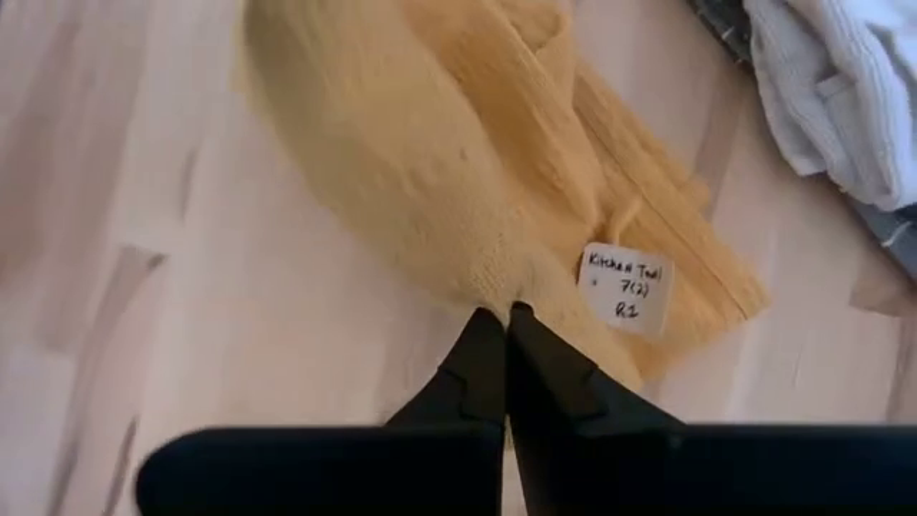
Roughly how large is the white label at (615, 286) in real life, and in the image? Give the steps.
Actual span ≈ 4.4 cm
Endpoints: (578, 278), (668, 299)
Span in pixels = sqrt((668 - 578)^2 + (299 - 278)^2) = 92 px
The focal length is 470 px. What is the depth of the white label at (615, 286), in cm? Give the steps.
Depth = focal length * actual span / span in pixels = 470 * 4.4 / 92 = 22.5 cm
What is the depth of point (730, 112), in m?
0.23
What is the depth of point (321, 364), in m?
0.26
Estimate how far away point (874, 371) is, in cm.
22.5
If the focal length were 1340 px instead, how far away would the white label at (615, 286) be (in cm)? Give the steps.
Depth = focal length * actual span / span in pixels = 1340 * 4.4 / 92 = 64.1 cm
